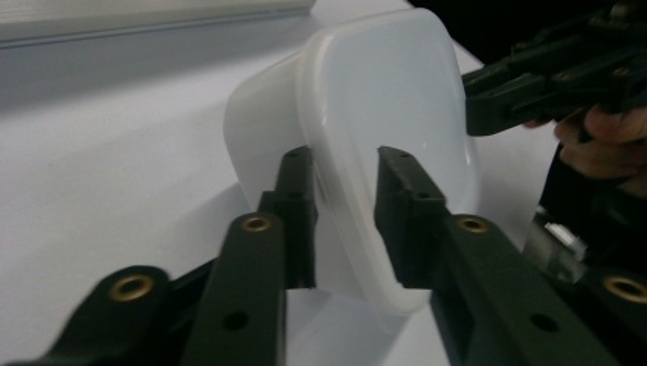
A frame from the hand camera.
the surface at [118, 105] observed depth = 18.3 cm
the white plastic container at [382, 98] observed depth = 14.1 cm
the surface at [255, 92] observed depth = 13.6 cm
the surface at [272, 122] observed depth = 12.7 cm
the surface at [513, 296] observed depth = 5.5 cm
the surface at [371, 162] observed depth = 12.5 cm
